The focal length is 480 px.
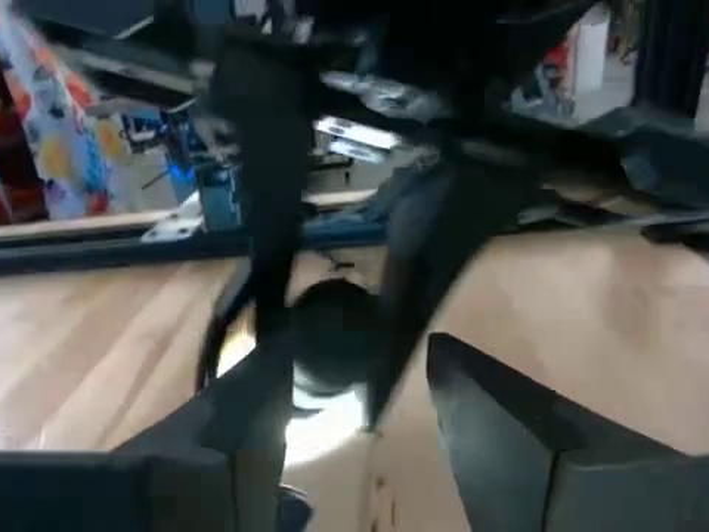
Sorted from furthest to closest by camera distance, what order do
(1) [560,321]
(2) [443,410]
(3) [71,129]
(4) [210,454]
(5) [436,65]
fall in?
1. (3) [71,129]
2. (1) [560,321]
3. (5) [436,65]
4. (2) [443,410]
5. (4) [210,454]

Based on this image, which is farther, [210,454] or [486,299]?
[486,299]

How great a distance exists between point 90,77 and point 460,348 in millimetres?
116

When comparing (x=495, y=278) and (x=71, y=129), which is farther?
(x=71, y=129)

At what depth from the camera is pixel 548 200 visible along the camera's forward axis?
0.423 ft

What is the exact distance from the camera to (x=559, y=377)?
0.25 metres

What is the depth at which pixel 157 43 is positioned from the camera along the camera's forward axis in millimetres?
111

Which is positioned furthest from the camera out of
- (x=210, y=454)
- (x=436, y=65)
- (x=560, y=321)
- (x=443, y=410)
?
(x=560, y=321)

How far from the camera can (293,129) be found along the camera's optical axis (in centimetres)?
12.0

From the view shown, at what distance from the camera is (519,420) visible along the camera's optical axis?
68mm

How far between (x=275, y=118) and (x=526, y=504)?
9.7 centimetres

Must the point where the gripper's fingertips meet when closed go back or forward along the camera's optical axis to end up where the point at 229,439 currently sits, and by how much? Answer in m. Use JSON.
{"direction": "back", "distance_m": 0.051}

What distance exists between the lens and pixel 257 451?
2.43 inches

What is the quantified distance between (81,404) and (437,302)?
0.754 ft

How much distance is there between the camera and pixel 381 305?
13.6 cm

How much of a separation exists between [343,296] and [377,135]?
46 mm

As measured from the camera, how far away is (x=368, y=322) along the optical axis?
131mm

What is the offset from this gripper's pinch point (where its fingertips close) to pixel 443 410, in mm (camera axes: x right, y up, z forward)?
(15, -9, -13)

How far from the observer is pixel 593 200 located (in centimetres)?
14.2

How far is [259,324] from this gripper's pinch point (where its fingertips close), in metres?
0.03

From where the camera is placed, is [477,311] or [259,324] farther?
[477,311]

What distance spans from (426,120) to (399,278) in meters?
0.04

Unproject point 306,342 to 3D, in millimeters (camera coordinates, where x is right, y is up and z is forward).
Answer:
(-13, -20, 127)

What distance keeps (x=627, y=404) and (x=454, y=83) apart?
18.7 centimetres

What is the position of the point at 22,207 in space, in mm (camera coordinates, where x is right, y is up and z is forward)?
(-1558, 275, 2134)

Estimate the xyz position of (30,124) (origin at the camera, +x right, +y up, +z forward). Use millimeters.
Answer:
(-1472, 641, 2065)

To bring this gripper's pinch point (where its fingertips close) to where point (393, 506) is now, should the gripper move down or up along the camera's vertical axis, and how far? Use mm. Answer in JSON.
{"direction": "down", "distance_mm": 75}
